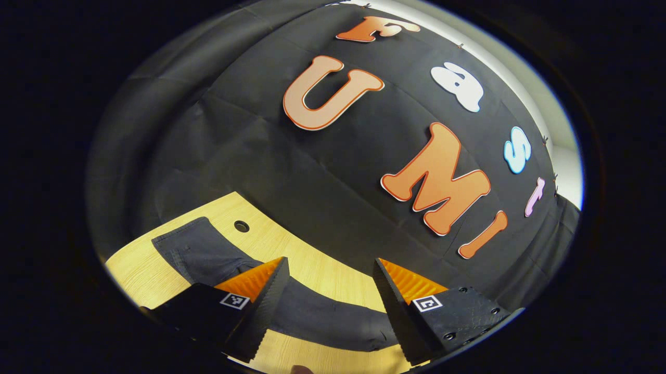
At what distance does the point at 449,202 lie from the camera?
1.604 ft

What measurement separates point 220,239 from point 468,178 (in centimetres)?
86.0

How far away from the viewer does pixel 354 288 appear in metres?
0.594

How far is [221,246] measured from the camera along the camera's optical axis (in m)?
0.396

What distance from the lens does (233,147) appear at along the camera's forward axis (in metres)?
0.609

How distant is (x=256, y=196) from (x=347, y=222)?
0.415m

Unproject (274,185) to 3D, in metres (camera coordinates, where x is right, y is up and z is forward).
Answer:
(-0.239, 0.022, 0.650)

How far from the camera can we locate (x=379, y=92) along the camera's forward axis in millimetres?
416

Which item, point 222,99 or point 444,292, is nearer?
point 444,292

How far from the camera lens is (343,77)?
1.421ft

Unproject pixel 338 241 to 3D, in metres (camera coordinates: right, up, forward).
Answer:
(0.024, -0.249, 0.675)

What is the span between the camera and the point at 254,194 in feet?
2.239

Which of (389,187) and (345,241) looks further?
(345,241)

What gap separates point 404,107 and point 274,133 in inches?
18.78

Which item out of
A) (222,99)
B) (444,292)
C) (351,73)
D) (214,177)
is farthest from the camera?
(214,177)

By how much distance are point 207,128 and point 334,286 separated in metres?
0.909

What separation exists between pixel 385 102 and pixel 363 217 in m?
0.461

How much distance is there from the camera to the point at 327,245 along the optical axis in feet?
2.287

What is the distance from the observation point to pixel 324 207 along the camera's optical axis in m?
0.625

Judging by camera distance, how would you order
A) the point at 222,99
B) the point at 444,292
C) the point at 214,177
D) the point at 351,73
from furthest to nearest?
1. the point at 214,177
2. the point at 222,99
3. the point at 351,73
4. the point at 444,292

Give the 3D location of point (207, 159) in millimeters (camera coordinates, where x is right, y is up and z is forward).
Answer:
(-570, 158, 587)

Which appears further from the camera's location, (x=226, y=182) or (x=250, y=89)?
(x=226, y=182)

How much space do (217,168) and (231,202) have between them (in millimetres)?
204
